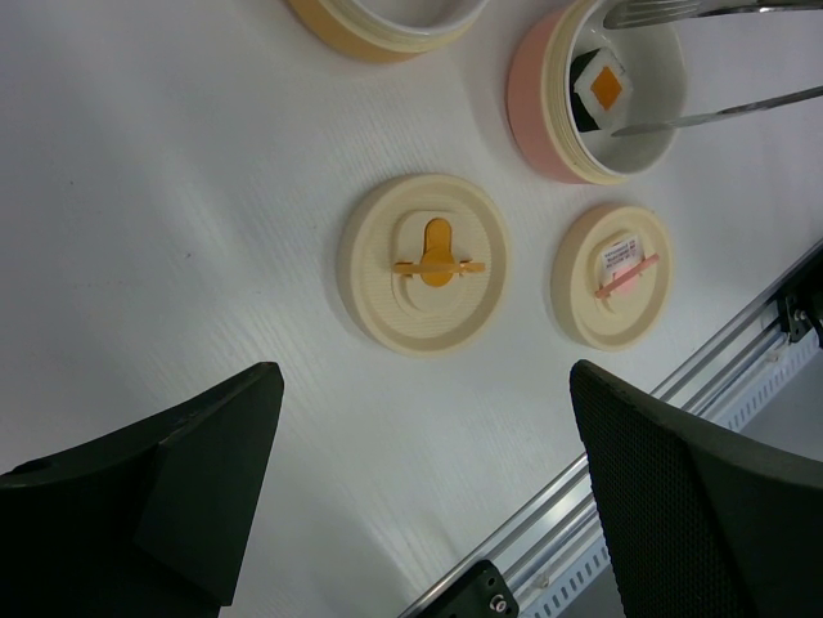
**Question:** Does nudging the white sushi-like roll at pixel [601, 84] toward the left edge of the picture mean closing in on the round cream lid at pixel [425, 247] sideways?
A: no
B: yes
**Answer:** B

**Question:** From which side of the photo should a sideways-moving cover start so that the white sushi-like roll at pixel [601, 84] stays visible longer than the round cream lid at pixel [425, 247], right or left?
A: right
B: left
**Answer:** B

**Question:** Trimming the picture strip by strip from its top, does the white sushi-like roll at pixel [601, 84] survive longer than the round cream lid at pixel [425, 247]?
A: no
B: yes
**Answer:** A

